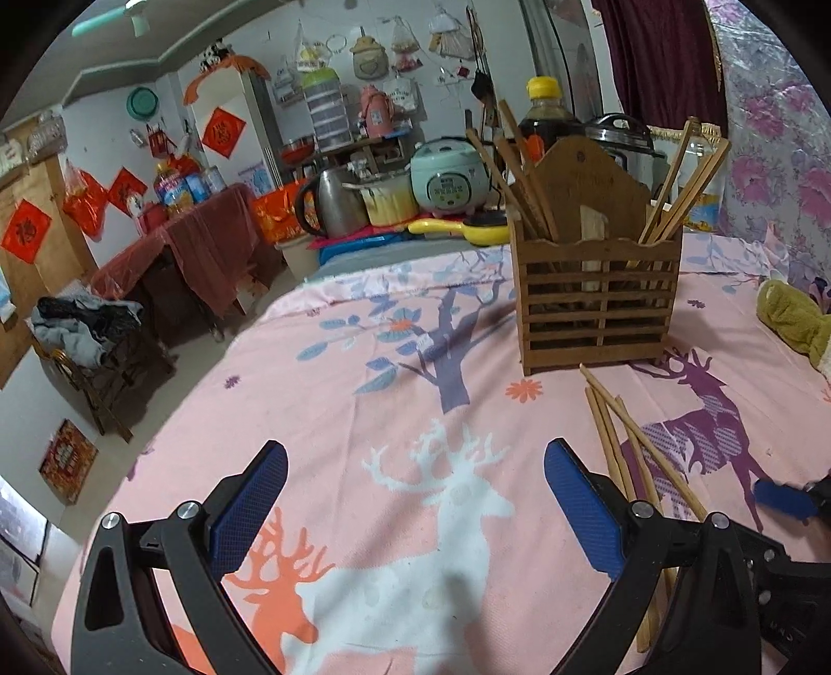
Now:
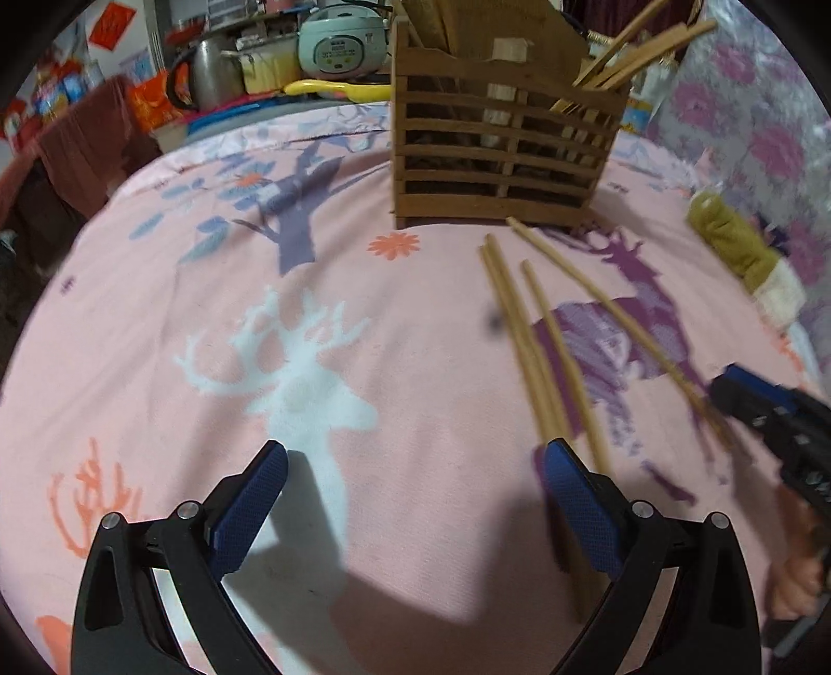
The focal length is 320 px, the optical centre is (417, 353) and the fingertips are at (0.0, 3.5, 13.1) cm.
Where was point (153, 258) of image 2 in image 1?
[327, 382]
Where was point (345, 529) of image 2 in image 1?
[485, 578]
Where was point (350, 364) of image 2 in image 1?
[496, 476]
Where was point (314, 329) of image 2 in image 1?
[472, 452]
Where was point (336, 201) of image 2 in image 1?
[478, 351]
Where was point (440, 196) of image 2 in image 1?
[555, 350]
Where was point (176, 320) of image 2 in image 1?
[358, 435]
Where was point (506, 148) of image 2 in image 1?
[599, 308]
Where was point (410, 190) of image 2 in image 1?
[533, 347]
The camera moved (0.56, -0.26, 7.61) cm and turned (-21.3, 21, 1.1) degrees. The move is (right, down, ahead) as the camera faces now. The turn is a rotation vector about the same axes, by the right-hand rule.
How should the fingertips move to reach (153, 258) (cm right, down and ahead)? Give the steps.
In image 1: (327, 382)
Lens distortion: too large to triangulate
Estimated depth ≈ 17.3 cm
Right of the camera ≈ -20.0 cm
Down from the camera ≈ -7.3 cm
Offset = (right, down, depth) − fingertips = (-20.0, -7.3, 17.3) − (0.0, 3.5, 13.1) = (-20.0, -10.8, 4.2) cm
Between the fingers? no
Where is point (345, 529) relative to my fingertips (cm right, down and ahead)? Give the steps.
In image 1: (485, 578)
Lens distortion: too large to triangulate
Estimated depth ≈ 10.1 cm
Right of the camera ≈ -2.6 cm
Down from the camera ≈ 6.3 cm
Offset = (right, down, depth) − fingertips = (-2.6, 6.3, 10.1) − (0.0, 3.5, 13.1) = (-2.6, 2.8, -3.0) cm
Between the fingers? no
